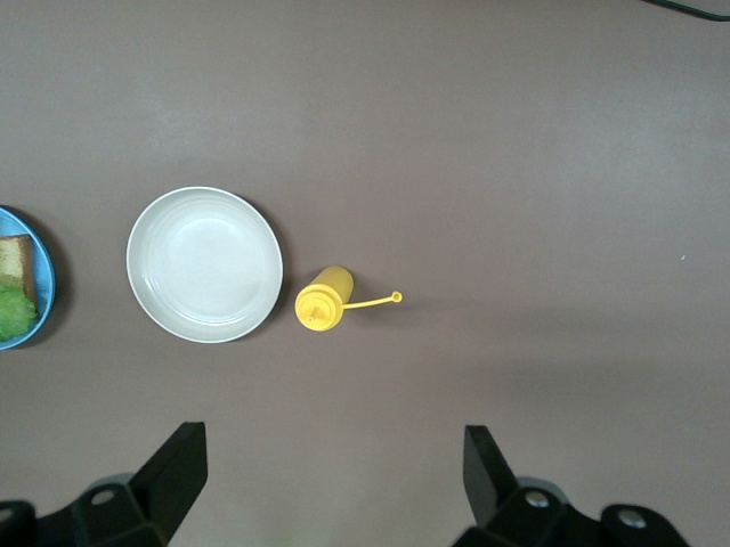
Of the two upright gridlines in a rule-of-thirds overlay, which one, right or left, is closer to the white plate seen at x=203, y=255?
left
Which image half, right or left, should the arm drop a lid in so it is on the other side from the white plate seen at x=203, y=255?
right
